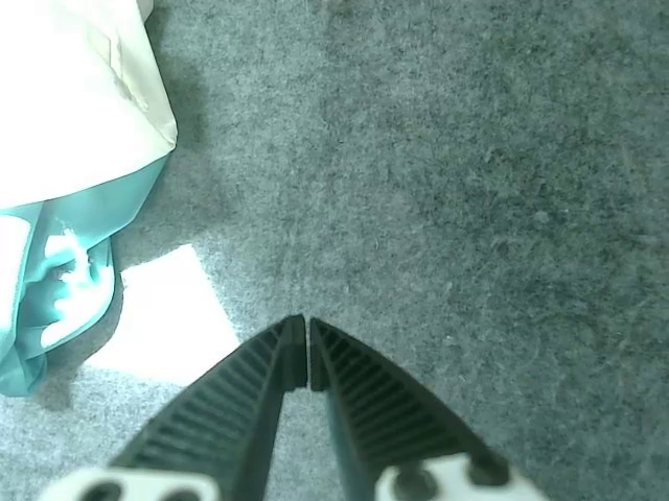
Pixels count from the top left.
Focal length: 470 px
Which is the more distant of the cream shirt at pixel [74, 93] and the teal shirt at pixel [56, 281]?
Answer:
the teal shirt
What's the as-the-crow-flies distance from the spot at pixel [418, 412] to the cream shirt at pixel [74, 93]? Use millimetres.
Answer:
178mm
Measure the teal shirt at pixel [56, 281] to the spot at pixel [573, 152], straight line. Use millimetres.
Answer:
275mm
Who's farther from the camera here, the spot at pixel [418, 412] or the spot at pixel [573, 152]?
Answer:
the spot at pixel [573, 152]
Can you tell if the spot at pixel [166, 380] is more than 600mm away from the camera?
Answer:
no
